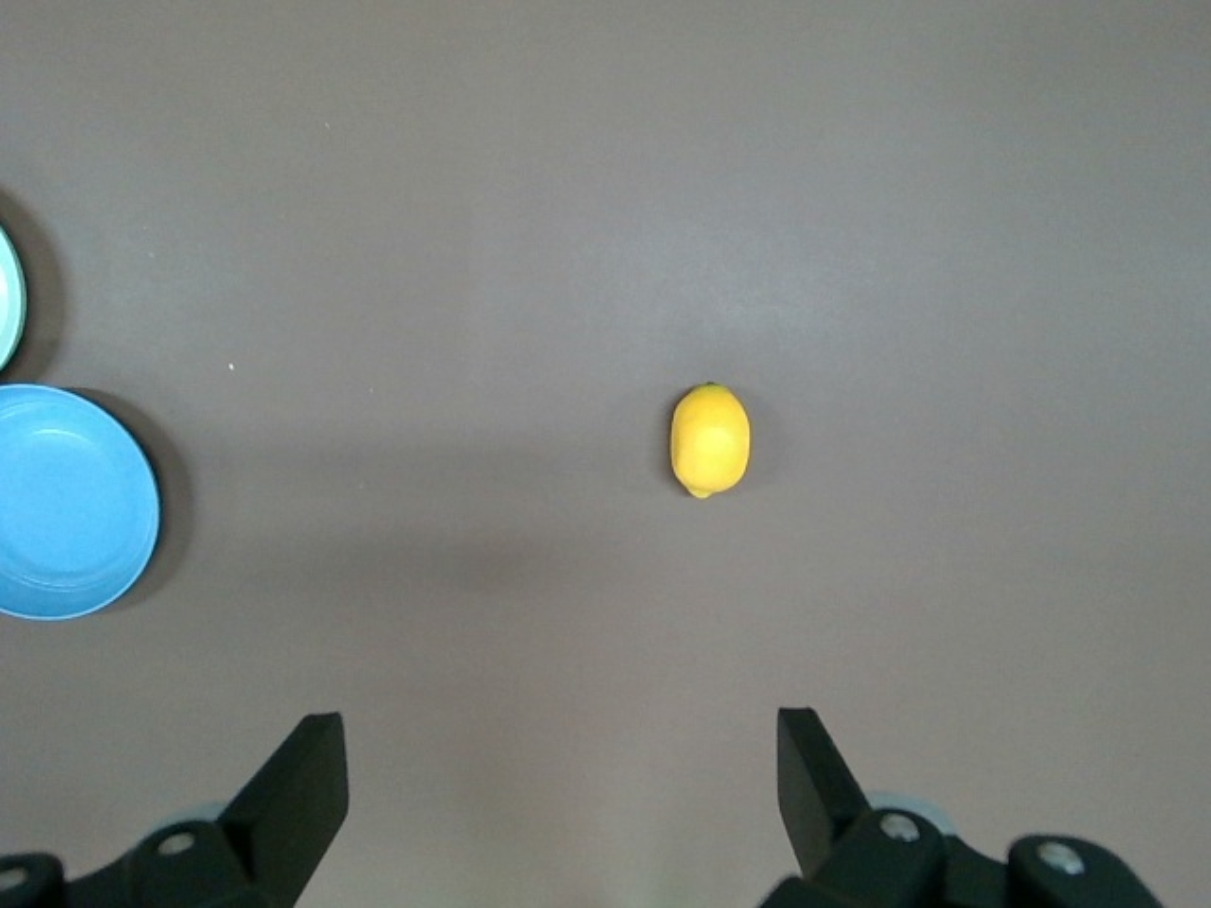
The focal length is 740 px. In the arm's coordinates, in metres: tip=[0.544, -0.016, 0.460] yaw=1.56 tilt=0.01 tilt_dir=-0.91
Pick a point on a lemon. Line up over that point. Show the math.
Lemon: at (708, 443)
Where the gripper would land: (597, 460)
Offset right in the image ~ 0.085 m
Offset up in the image ~ 0.020 m
Image right, in the arm's axes = (cos(yaw), sin(yaw)) = (cos(1.56), sin(1.56)) = (0.011, 1.000)
Image up, in the arm's axes = (-sin(yaw), cos(yaw)) = (-1.000, 0.011)
Move = offset right * image right + offset up * image up = 0.085 * (0.011, 1.000) + 0.020 * (-1.000, 0.011) = (-0.019, 0.085) m
Target = tip + move = (0.544, -0.016) + (-0.019, 0.085) = (0.525, 0.069) m
Distance to move = sqrt((-0.019)**2 + 0.085**2) = 0.087 m
Lined up before the move (within 0.02 m)? 0.087 >= 0.02, so no
